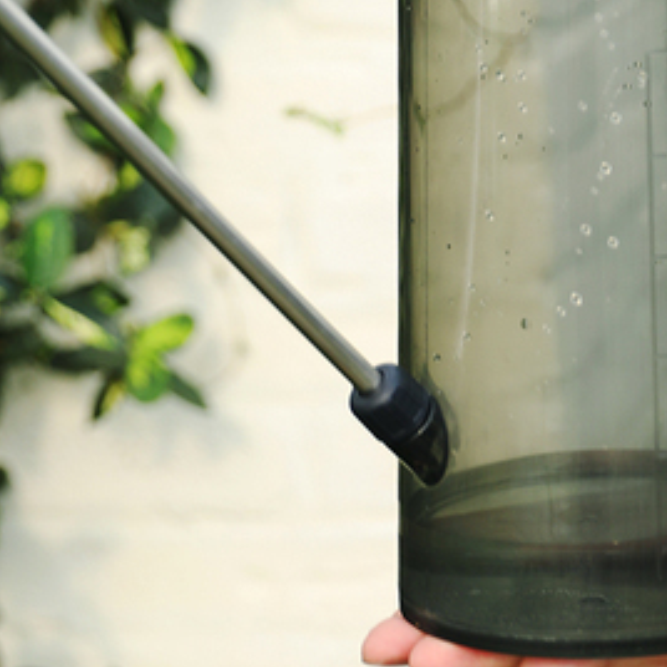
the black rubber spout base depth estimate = 58.2 cm
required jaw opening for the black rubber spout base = 1.8 cm
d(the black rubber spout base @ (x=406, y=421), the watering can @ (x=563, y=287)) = 5.5 cm
